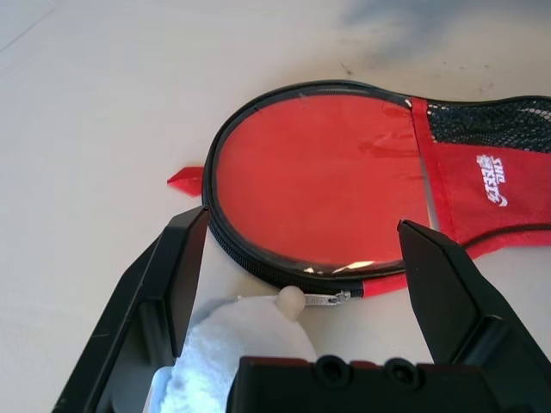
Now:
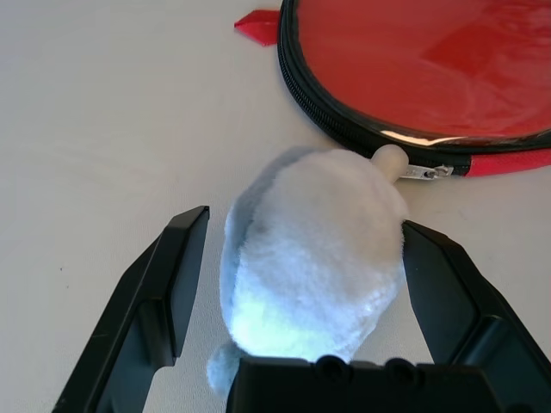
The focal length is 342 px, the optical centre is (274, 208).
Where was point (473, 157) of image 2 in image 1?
[364, 283]
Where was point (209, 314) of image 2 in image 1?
out of view
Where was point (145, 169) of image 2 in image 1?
[82, 315]
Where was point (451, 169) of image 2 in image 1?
[349, 294]
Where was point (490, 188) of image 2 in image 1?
[383, 306]
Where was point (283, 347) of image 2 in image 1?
out of view
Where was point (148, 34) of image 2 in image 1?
[92, 191]
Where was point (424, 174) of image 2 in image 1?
[329, 300]
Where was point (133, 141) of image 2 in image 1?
[72, 288]
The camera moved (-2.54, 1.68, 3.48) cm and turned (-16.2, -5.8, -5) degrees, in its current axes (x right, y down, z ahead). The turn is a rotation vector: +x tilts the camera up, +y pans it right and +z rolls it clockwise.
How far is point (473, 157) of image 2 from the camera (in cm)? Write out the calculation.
In image 1: (364, 283)
Lens distortion: small
Corrected for the turn = (364, 283) rotated by (16.2, 5.8, 5) degrees = (397, 195)
Shift in x = 397 − 473 = -76 px
Pixels from centre = 397 − 274 = 123 px
Depth = (focal length × move right − pixels from centre × move ahead) / shift = (342 × (-2.54) − 123 × 3.48) / (-76) = (-868.68 − 428.04) / (-76) = -1296.72 / (-76) = 17.1 cm
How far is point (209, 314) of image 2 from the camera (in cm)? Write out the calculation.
In image 1: out of view, so can't triangulate
Depth by eye ≈ 17.1 cm
